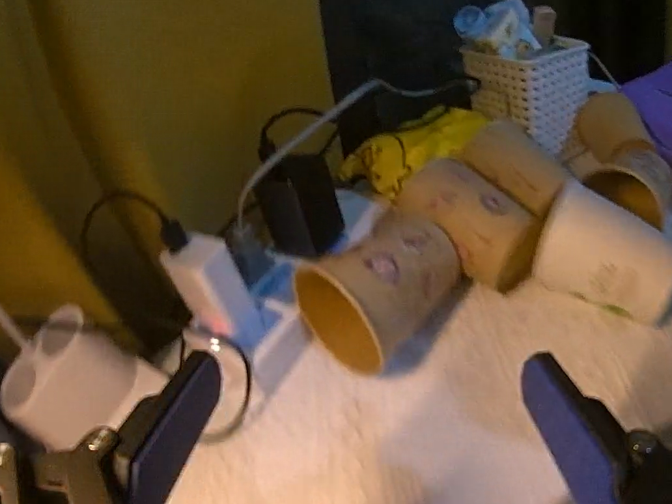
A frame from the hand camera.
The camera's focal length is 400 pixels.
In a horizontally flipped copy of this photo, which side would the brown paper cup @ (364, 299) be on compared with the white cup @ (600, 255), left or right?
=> right
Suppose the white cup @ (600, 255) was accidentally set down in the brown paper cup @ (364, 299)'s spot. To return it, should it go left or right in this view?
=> right
